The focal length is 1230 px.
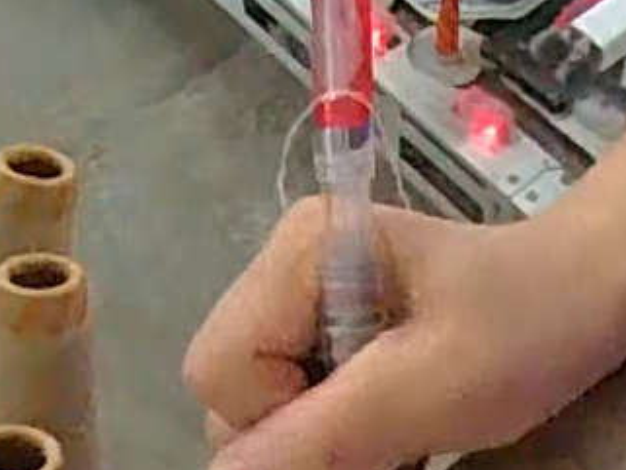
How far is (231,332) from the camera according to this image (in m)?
0.270

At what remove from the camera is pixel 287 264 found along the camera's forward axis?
0.896 feet

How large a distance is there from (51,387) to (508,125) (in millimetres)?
706

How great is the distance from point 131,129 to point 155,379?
0.365 m

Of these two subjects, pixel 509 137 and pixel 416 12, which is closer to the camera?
pixel 509 137

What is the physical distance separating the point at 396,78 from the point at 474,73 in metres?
0.082

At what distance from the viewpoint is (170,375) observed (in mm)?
1393

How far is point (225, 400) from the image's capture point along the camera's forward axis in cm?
27.1

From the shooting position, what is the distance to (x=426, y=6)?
4.260 feet

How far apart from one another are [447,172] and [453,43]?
144mm

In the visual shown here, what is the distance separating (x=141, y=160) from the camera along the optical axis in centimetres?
163.5

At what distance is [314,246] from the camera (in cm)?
27.5

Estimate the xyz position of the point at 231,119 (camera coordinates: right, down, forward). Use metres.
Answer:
(-0.108, -0.152, 1.616)

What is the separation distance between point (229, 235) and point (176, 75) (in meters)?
0.224

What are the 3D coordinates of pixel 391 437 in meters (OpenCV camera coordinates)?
(0.016, 0.043, 0.261)

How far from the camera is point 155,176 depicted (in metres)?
1.631

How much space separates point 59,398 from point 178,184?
3.551 feet

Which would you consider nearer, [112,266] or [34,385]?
[34,385]

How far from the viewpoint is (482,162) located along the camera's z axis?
3.822ft

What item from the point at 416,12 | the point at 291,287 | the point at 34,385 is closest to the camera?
the point at 291,287

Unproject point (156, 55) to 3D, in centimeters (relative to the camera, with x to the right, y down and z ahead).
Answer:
(-20.7, -23.8, 162.0)

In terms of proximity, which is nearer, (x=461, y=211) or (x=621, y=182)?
(x=621, y=182)

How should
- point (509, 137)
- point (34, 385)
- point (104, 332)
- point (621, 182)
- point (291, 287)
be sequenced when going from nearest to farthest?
point (291, 287) → point (621, 182) → point (34, 385) → point (509, 137) → point (104, 332)
